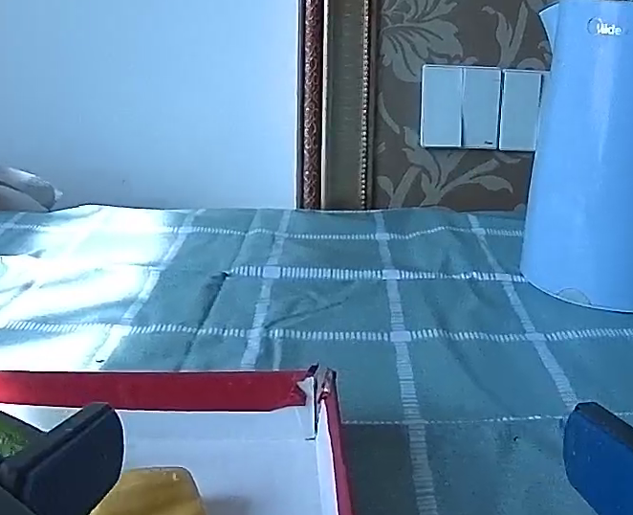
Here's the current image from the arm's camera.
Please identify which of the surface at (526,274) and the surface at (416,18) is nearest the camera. surface at (526,274)
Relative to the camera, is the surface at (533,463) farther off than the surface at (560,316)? No
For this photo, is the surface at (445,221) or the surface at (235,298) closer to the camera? surface at (235,298)
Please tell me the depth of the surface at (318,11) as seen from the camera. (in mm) 712
